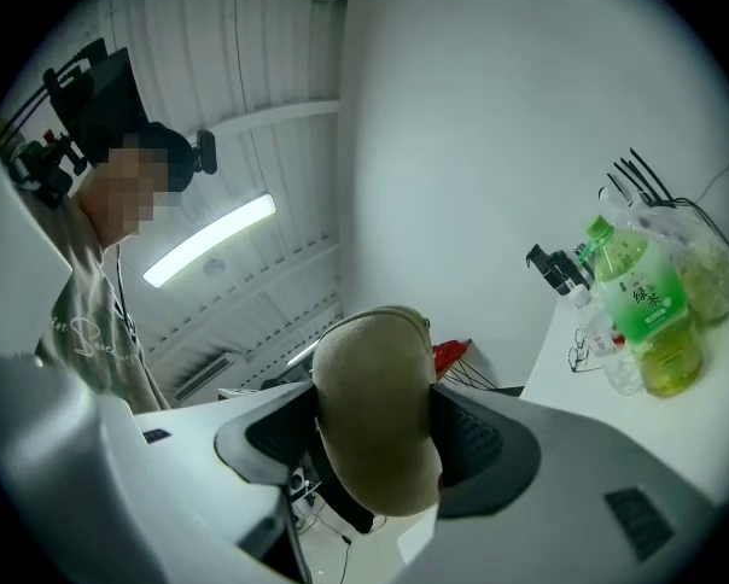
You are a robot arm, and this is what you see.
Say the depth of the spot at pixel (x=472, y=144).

67.2 cm.

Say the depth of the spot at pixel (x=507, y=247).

84.1 cm.

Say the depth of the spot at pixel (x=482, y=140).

62.5 cm.

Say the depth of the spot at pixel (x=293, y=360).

456.8 cm.

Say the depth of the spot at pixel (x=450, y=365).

138.9 cm.

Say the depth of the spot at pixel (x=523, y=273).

82.6 cm.

